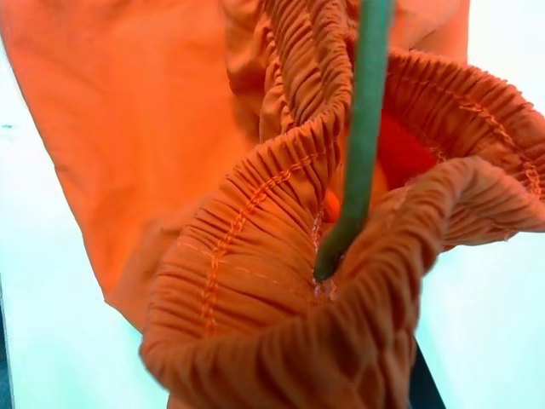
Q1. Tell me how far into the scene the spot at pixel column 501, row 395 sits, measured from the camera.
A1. approx. 0.184 m

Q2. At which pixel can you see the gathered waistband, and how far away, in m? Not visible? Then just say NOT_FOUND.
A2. column 256, row 231, 0.080 m

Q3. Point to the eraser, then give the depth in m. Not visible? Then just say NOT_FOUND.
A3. NOT_FOUND

